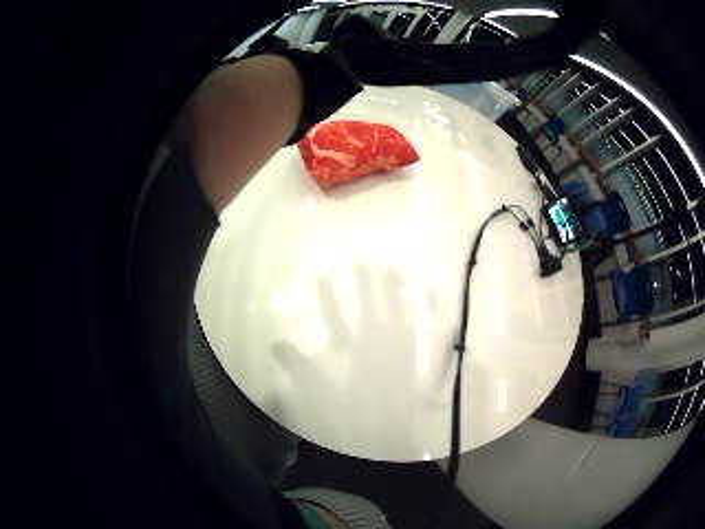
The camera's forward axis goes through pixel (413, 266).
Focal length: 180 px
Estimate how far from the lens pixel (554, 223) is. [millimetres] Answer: 405 millimetres.
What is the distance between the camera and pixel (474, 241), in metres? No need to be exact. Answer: 0.28 metres.
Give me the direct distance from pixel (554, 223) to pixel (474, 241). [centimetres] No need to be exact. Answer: 34 centimetres.
